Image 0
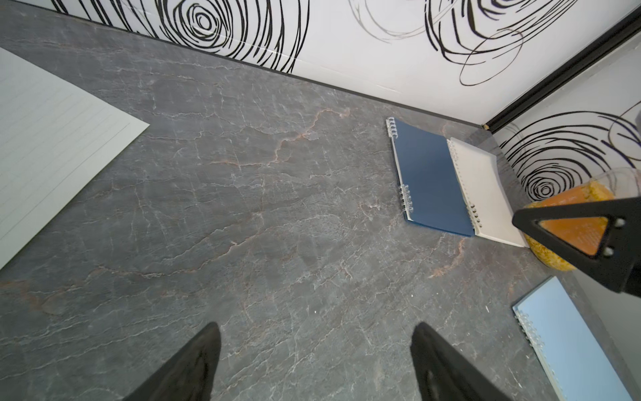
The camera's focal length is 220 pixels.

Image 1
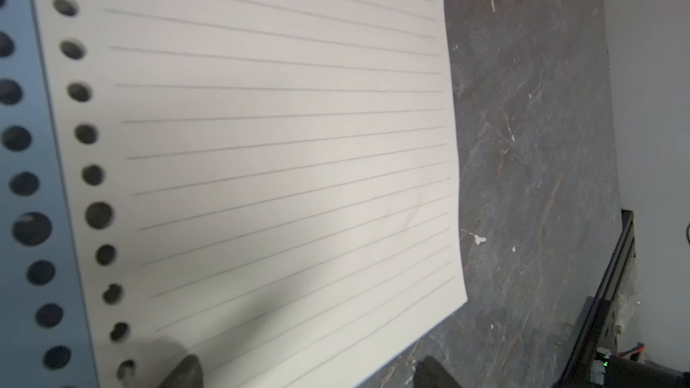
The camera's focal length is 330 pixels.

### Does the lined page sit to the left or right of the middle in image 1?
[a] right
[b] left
b

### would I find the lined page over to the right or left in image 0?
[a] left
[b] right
a

